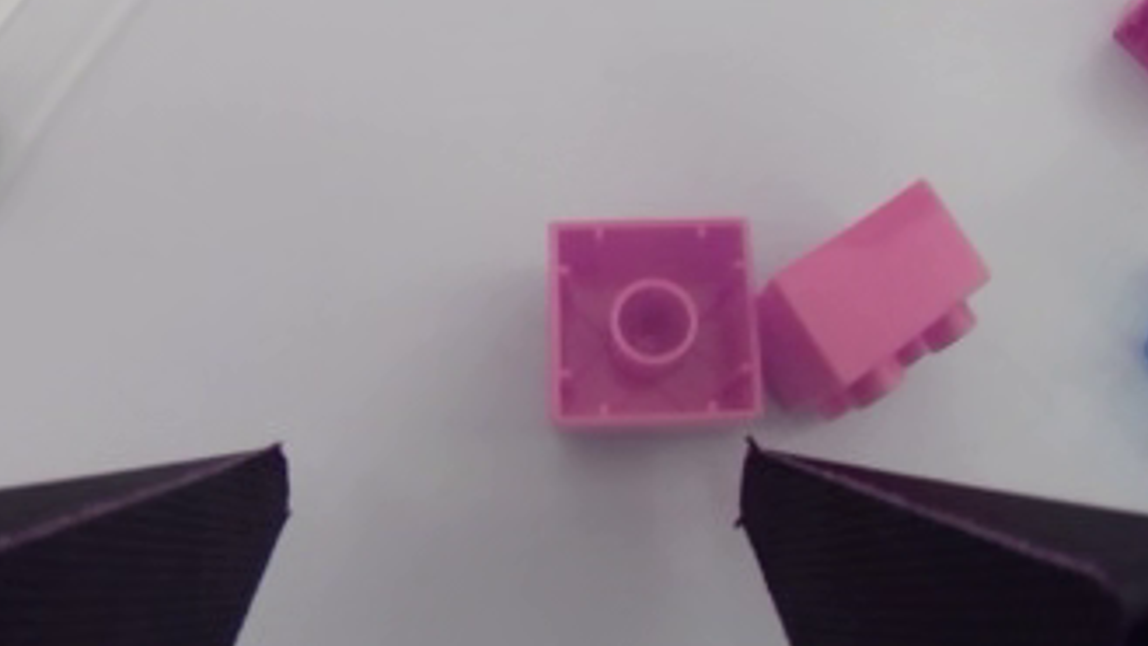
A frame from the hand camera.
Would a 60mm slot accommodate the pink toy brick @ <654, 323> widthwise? Yes.
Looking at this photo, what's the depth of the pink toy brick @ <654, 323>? Around 121mm.
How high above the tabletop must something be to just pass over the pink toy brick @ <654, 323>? Around 22mm.
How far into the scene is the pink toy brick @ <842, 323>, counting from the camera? Around 105mm.
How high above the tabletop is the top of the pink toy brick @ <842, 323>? Around 31mm.
